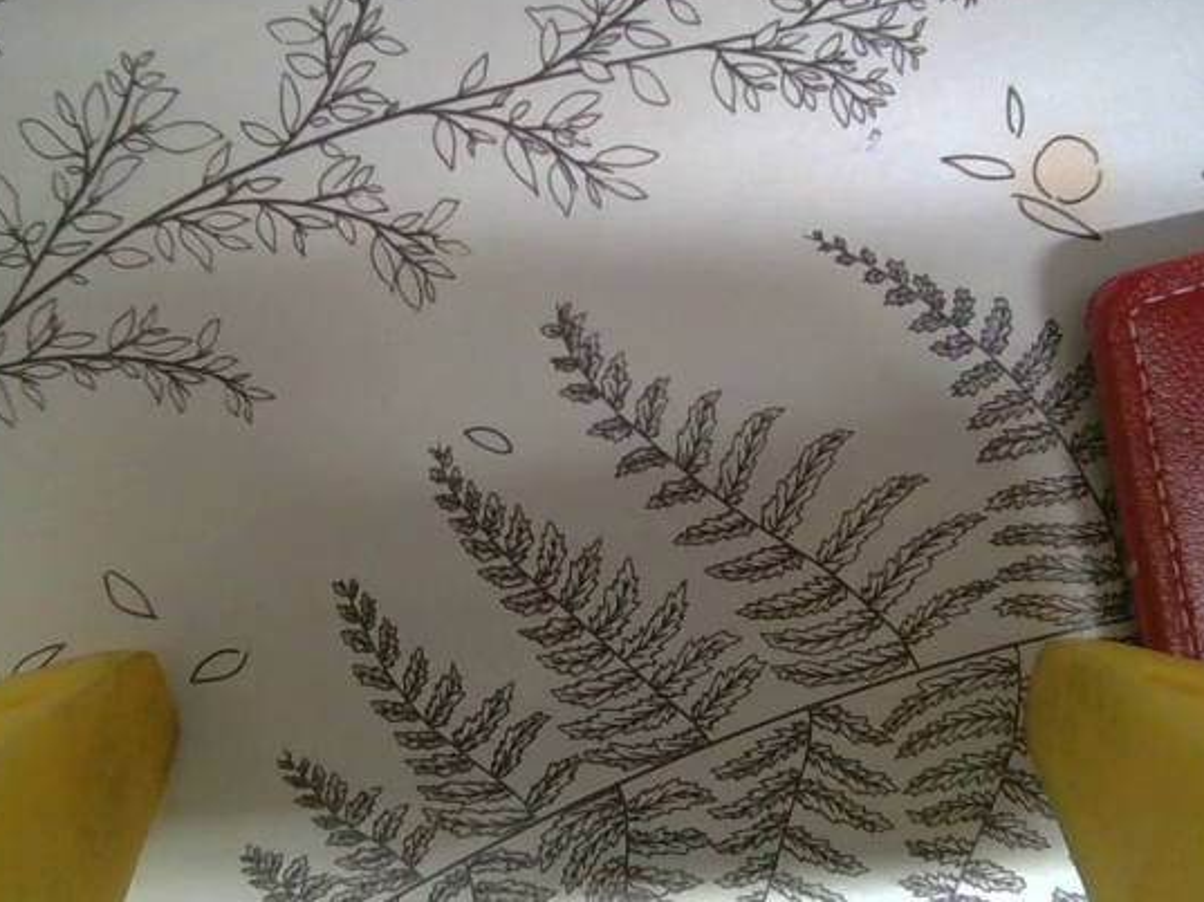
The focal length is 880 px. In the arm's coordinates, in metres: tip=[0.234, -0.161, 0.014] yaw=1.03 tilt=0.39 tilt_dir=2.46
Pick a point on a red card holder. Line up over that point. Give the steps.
Red card holder: at (1178, 387)
Where the gripper would land: (601, 673)
Error right in the picture ≈ 0.060 m
Error up in the picture ≈ 0.032 m
Picture right, in the arm's axes = (cos(yaw), sin(yaw)) = (cos(1.03), sin(1.03)) = (0.515, 0.857)
Picture up, in the arm's axes = (-sin(yaw), cos(yaw)) = (-0.857, 0.515)
Move = error right × picture right + error up × picture up = 0.060 × (0.515, 0.857) + 0.032 × (-0.857, 0.515) = (0.003, 0.068) m
Goal = tip + move = (0.234, -0.161) + (0.003, 0.068) = (0.237, -0.093) m
Length of the move = √(0.003² + 0.068²) = 0.068 m
Lined up already (within 0.02 m)? 0.068 ≥ 0.02, so no
